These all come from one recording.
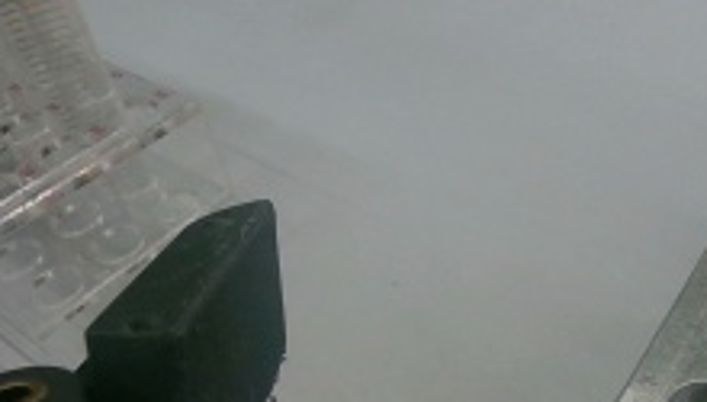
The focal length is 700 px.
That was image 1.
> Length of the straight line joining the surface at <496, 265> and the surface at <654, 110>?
about 12.3 cm
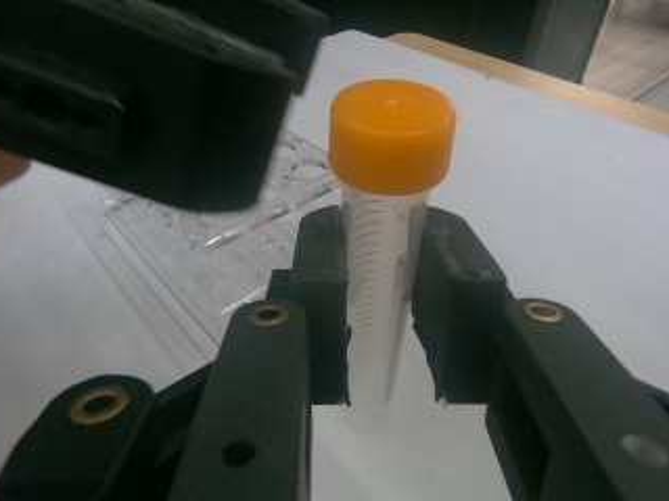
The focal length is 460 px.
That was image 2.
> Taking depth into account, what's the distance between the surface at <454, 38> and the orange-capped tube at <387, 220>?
about 147.8 cm
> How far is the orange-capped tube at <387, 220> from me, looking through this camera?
about 7.3 cm
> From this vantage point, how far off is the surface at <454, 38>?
about 135.9 cm
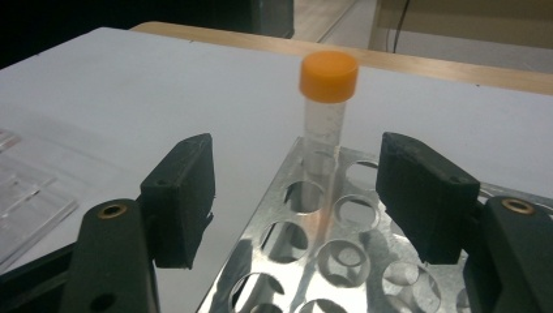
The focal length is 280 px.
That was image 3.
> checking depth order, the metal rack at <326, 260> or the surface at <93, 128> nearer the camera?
the metal rack at <326, 260>
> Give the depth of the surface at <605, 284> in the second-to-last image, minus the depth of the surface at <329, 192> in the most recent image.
12.1 cm
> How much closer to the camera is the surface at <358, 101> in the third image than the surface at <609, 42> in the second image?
227.4 cm
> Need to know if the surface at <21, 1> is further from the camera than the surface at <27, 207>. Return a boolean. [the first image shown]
true
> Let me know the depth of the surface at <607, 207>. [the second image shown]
about 29.7 cm
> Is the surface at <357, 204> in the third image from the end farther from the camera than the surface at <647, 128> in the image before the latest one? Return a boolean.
false
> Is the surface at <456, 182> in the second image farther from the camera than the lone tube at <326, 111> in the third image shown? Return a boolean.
true
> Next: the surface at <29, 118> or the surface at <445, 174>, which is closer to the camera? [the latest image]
the surface at <445, 174>
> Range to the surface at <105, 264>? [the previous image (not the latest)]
about 26.5 cm
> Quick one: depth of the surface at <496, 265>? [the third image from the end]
about 25.7 cm
